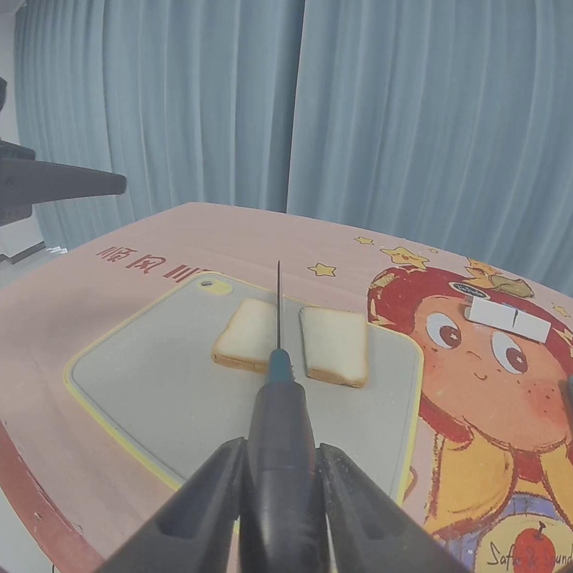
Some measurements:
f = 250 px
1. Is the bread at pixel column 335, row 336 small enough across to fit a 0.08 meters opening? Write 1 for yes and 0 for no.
1
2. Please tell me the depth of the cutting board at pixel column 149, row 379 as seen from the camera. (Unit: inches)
6.8 inches
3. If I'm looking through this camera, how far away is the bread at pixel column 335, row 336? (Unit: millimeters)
208 millimeters
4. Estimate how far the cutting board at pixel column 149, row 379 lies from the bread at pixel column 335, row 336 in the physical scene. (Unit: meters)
0.150 meters
